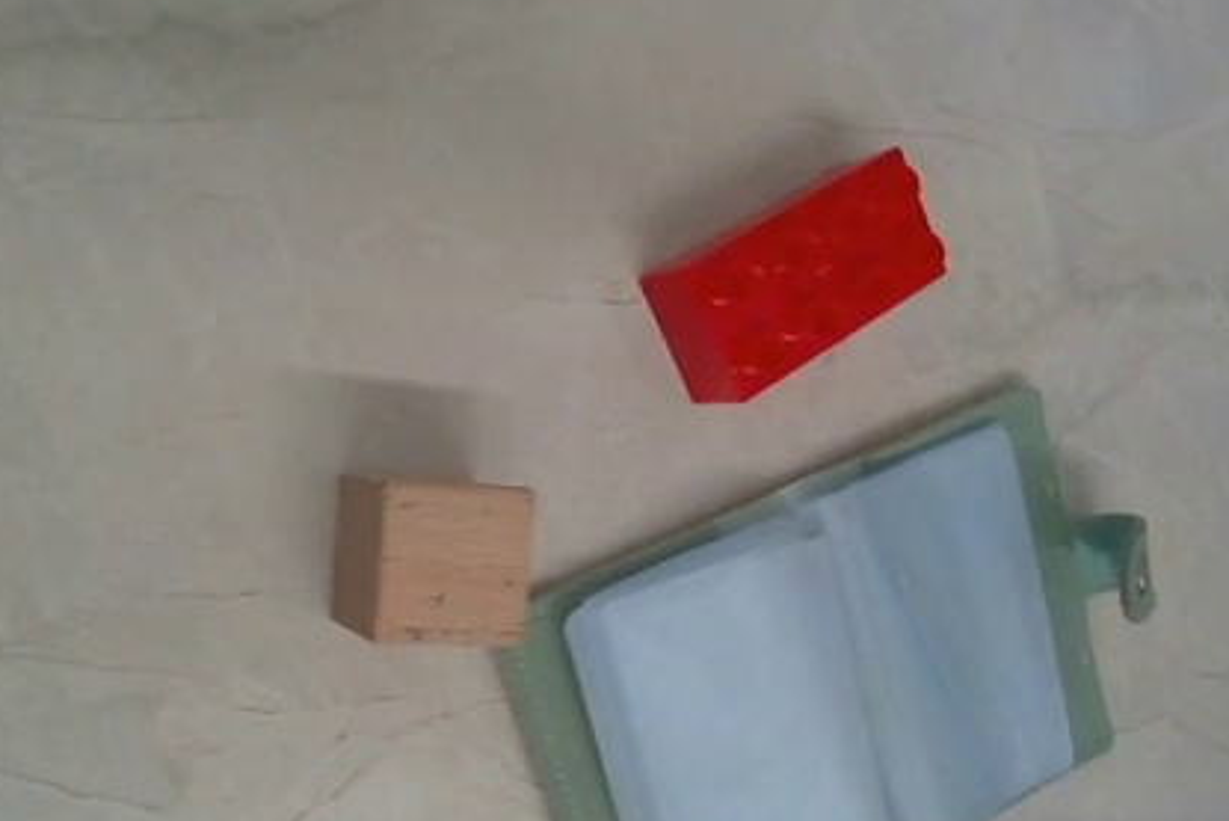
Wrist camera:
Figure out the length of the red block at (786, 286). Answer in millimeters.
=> I'd say 65 mm.
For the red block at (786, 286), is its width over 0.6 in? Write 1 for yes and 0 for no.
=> 1
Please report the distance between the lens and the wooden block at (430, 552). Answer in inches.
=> It's roughly 8 in from the lens.
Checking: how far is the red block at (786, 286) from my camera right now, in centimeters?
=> It's about 25 cm away.
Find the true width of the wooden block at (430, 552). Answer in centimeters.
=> About 4 cm, judging by the image.
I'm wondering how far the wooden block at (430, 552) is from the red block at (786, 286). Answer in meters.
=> I'd say 0.10 m.
